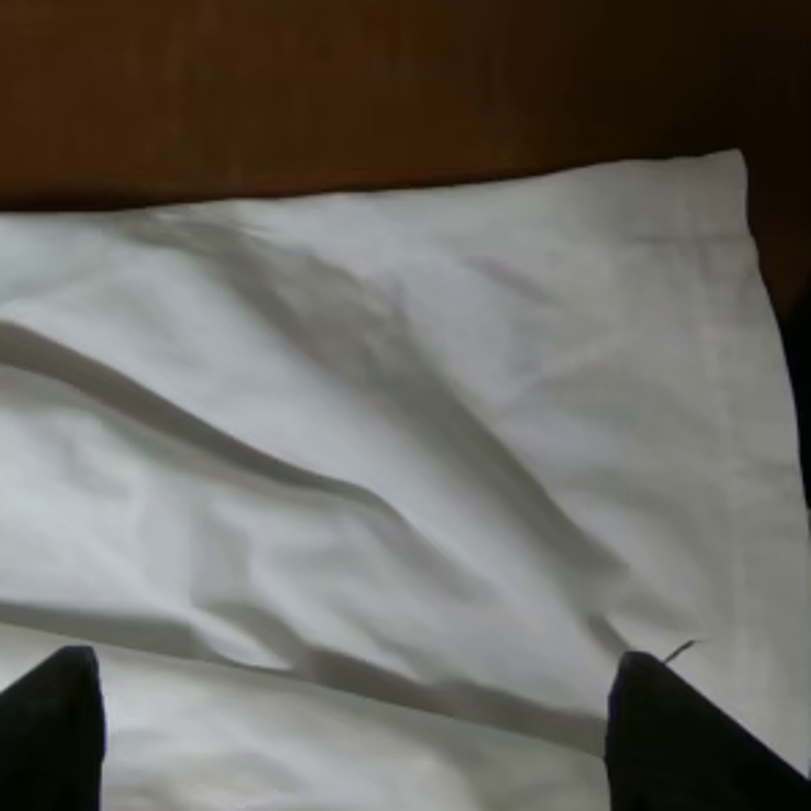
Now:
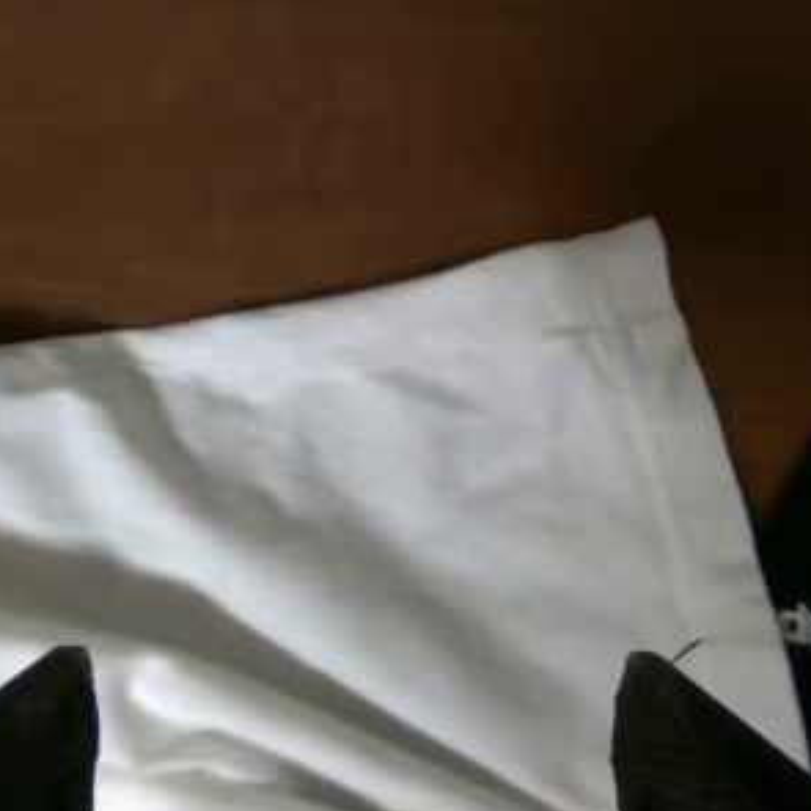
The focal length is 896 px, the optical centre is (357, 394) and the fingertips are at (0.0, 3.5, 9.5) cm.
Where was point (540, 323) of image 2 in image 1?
[626, 230]
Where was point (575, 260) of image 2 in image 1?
[666, 177]
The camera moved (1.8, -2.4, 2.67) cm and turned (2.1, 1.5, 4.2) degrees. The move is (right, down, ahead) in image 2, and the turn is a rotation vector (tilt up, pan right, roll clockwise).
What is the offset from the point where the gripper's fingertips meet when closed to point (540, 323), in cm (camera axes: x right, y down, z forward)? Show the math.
In image 1: (626, 230)
Lens distortion: small
With the camera's turn undone = (626, 230) rotated by (-2.1, -1.5, -4.2) degrees = (588, 247)
Disparity in y = 247 - 323 = -76 px
Pixels from centre = 247 - 394 = -147 px
Depth = (focal length · move down - pixels from centre · move ahead) / disparity = (896 · (-2.4) - (-147) · 2.67) / (-76) = (-2150.4 - (-392.49)) / (-76) = -1757.91 / (-76) = 23.1 cm
Right of the camera = (x - centre x) · depth / focal length = (540 - 357) · 23.1 / 896 = 4.7 cm
Down from the camera = (y - centre y) · depth / focal length = (323 - 394) · 23.1 / 896 = -1.8 cm
From the fingertips = (right, down, depth) - fingertips = (4.7, -1.8, 23.1) - (0.0, 3.5, 9.5) = (4.7, -5.3, 13.6) cm
Between the fingers? no
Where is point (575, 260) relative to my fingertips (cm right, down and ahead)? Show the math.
In image 1: (666, 177)
Lens distortion: small
With the camera's turn undone = (666, 177) rotated by (-2.1, -1.5, -4.2) degrees = (622, 192)
Disparity in y = 192 - 260 = -68 px
Pixels from centre = 192 - 394 = -202 px
Depth = (focal length · move down - pixels from centre · move ahead) / disparity = (896 · (-2.4) - (-202) · 2.67) / (-68) = (-2150.4 - (-539.34)) / (-68) = -1611.06 / (-68) = 23.7 cm
Right of the camera = (x - centre x) · depth / focal length = (575 - 357) · 23.7 / 896 = 5.8 cm
Down from the camera = (y - centre y) · depth / focal length = (260 - 394) · 23.7 / 896 = -3.5 cm
From the fingertips = (right, down, depth) - fingertips = (5.8, -3.5, 23.7) - (0.0, 3.5, 9.5) = (5.8, -7.0, 14.2) cm
Between the fingers? no
